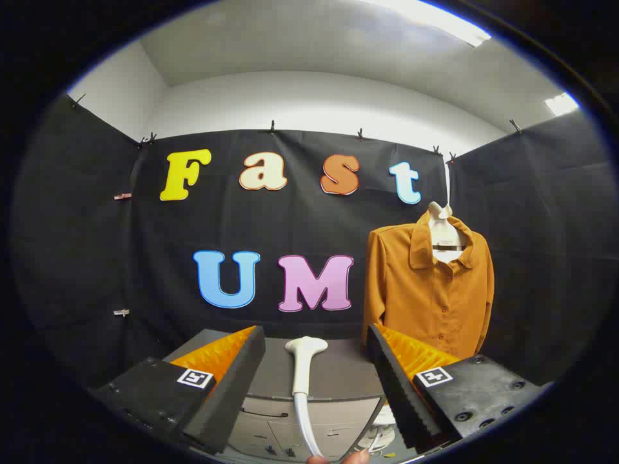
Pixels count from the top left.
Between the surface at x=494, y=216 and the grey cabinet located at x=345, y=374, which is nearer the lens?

The grey cabinet located at x=345, y=374 is nearer the lens.

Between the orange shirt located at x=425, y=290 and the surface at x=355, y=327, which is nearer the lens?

The orange shirt located at x=425, y=290 is nearer the lens.

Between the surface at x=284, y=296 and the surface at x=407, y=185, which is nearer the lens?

The surface at x=284, y=296 is nearer the lens.

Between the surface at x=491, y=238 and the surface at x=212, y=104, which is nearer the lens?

The surface at x=491, y=238 is nearer the lens.

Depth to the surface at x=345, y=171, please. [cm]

Approximately 108.3 cm.

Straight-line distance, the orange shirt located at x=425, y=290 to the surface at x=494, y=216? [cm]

80.9 cm or so.

